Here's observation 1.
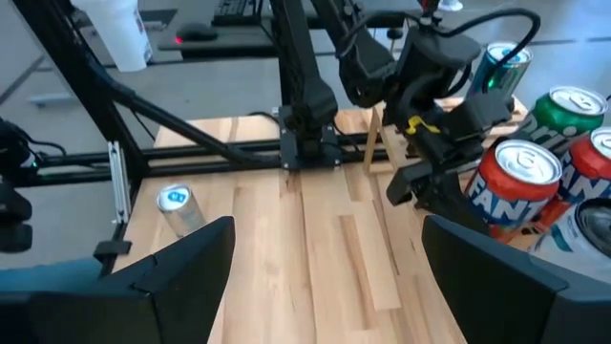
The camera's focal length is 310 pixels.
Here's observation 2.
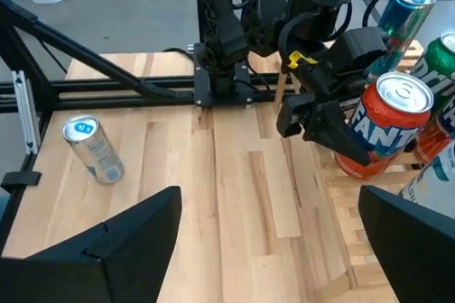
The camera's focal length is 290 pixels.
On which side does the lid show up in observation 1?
right

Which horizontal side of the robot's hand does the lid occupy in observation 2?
right

